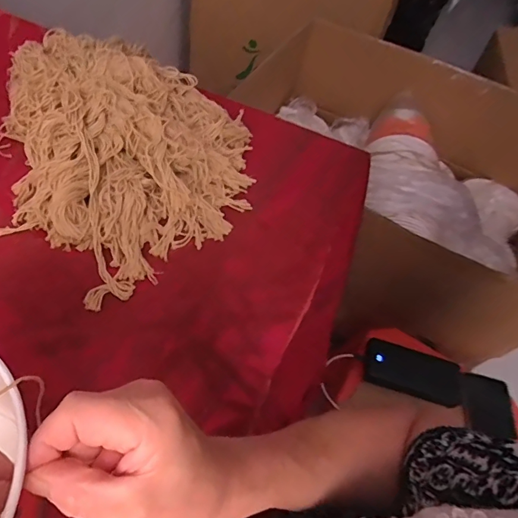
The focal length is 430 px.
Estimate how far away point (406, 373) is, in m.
0.70
